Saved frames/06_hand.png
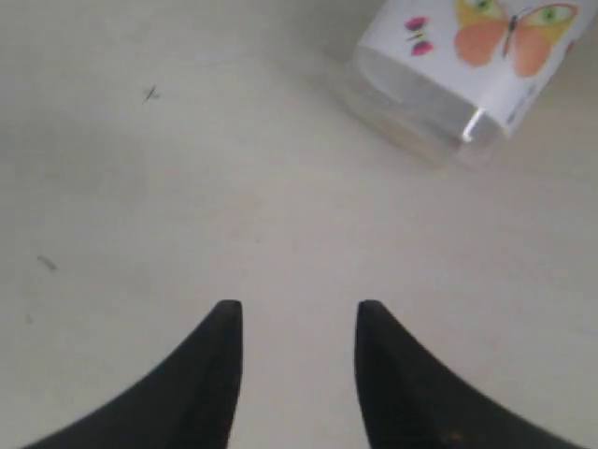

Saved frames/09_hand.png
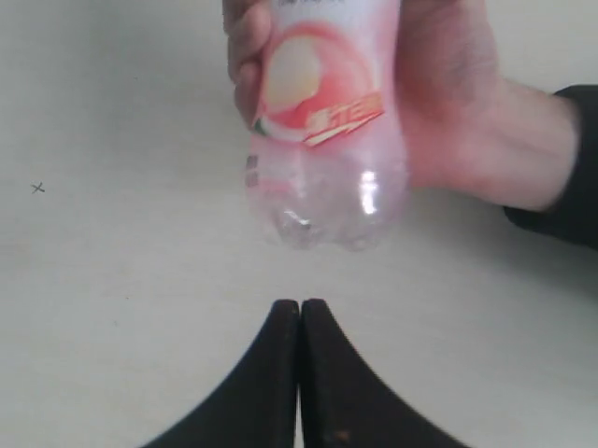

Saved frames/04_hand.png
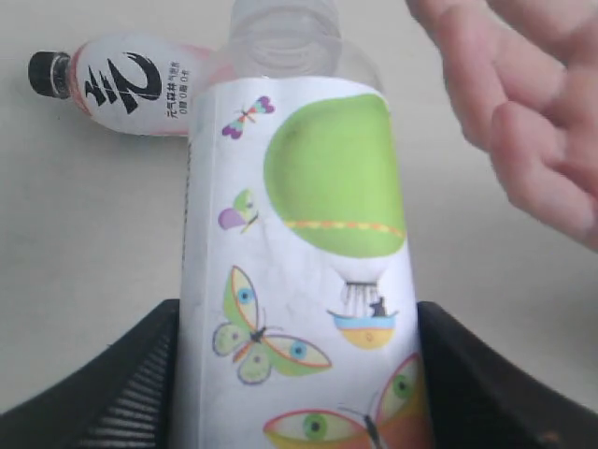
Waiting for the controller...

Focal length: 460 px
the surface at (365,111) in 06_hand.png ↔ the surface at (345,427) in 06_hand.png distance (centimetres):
14.4
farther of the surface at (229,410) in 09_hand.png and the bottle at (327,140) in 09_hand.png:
bottle at (327,140) in 09_hand.png
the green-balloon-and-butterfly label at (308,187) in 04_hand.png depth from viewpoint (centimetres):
9.8
